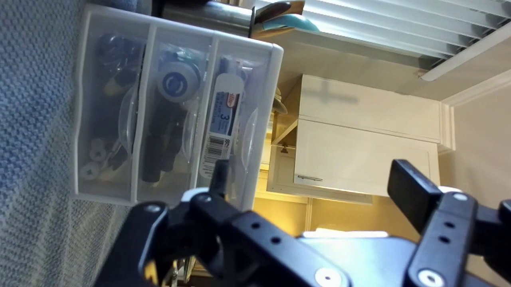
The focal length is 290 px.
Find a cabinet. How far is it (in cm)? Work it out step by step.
Location: (367, 154)
Edges: (351, 195), (363, 86)
Size in the image = sqrt((363 - 351)**2 + (195 - 86)**2) = 110 px
Physical size ~ 71.6 cm
Distance from the camera = focal length * physical size / size in the image = 290 * 71.6 / 110 = 188.8 cm
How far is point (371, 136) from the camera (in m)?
1.88
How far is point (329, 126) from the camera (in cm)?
185.9
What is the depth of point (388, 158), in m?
1.87
